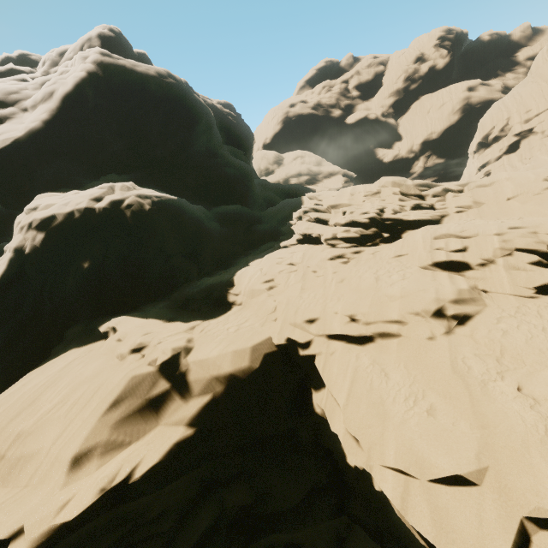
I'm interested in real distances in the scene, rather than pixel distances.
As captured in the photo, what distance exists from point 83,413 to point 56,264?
8.68 meters

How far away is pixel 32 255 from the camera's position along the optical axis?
1370cm

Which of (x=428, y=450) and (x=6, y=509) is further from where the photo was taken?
(x=6, y=509)

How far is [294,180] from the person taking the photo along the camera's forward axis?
3145 inches

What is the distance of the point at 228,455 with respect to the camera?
9.43 metres

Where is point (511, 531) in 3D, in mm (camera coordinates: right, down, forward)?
(3210, 3476, 3701)

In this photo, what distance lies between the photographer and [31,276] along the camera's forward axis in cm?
1356

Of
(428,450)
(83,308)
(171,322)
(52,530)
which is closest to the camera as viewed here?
(428,450)

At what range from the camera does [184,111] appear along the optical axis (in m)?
28.8

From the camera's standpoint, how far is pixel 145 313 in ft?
42.4

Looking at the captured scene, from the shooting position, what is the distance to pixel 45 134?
2173 centimetres

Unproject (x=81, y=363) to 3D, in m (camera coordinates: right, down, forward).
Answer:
(-7.47, 3.47, 10.64)

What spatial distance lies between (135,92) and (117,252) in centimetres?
2199

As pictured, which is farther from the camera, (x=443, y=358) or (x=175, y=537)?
(x=175, y=537)

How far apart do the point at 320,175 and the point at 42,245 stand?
74.7 m

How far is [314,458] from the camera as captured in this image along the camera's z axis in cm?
958

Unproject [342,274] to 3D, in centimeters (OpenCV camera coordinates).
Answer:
(303, 2, 1205)

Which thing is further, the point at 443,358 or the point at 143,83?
the point at 143,83

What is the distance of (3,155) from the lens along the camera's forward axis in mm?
19562

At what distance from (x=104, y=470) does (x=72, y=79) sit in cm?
3082

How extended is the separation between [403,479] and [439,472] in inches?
24.5

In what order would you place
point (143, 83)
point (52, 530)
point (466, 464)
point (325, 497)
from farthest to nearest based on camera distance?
point (143, 83) → point (325, 497) → point (52, 530) → point (466, 464)

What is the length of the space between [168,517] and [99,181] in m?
21.3
